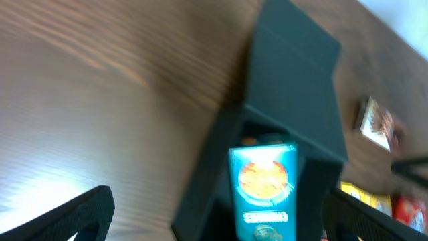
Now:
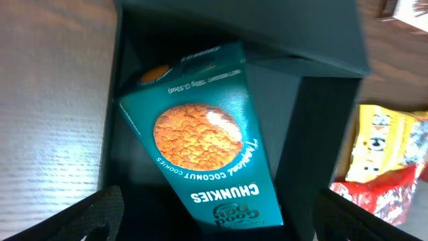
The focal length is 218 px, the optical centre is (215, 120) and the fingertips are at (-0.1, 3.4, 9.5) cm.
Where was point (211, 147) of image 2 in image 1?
[269, 184]
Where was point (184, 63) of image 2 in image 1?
[265, 139]
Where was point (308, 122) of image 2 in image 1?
[310, 187]
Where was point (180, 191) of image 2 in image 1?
[238, 212]
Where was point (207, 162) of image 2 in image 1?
[264, 193]
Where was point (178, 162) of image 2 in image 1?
[247, 191]
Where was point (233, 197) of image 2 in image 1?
[270, 221]
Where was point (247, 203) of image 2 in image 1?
[277, 227]
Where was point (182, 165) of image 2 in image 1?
[249, 193]
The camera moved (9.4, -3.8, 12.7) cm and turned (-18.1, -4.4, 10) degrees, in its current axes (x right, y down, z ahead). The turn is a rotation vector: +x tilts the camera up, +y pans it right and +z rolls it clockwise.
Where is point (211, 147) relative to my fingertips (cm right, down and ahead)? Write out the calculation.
Match in image 1: (269, 184)
Lens distortion: small
Corrected for the turn = (269, 184) rotated by (18.1, 4.4, -10) degrees = (289, 103)
Disparity in x = 289 - 211 = 78 px
Pixels from centre = 289 - 215 = 74 px
Depth = (focal length * move right - pixels from centre * move ahead) / disparity = (218 * 9.4 - 74 * 12.7) / 78 = (2049.2 - 939.8) / 78 = 1109.4 / 78 = 14.2 cm
Right of the camera = (x - centre x) * depth / focal length = (211 - 215) * 14.2 / 218 = -0.3 cm
Down from the camera = (y - centre y) * depth / focal length = (147 - 120) * 14.2 / 218 = 1.8 cm
Offset = (right, down, depth) - fingertips = (-0.3, 1.8, 14.2) - (-0.1, 3.4, 9.5) = (-0.2, -1.6, 4.7) cm
Is that point where the fingertips would close? no
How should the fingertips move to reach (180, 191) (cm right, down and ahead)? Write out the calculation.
Match in image 1: (238, 212)
Lens distortion: small
Corrected for the turn = (238, 212) rotated by (18.1, 4.4, -10) degrees = (262, 133)
Disparity in x = 262 - 180 = 82 px
Pixels from centre = 262 - 215 = 47 px
Depth = (focal length * move right - pixels from centre * move ahead) / disparity = (218 * 9.4 - 47 * 12.7) / 82 = (2049.2 - 596.9) / 82 = 1452.3 / 82 = 17.7 cm
Right of the camera = (x - centre x) * depth / focal length = (180 - 215) * 17.7 / 218 = -2.8 cm
Down from the camera = (y - centre y) * depth / focal length = (191 - 120) * 17.7 / 218 = 5.8 cm
Offset = (right, down, depth) - fingertips = (-2.8, 5.8, 17.7) - (-0.1, 3.4, 9.5) = (-2.7, 2.4, 8.2) cm
Is that point where the fingertips would close? no
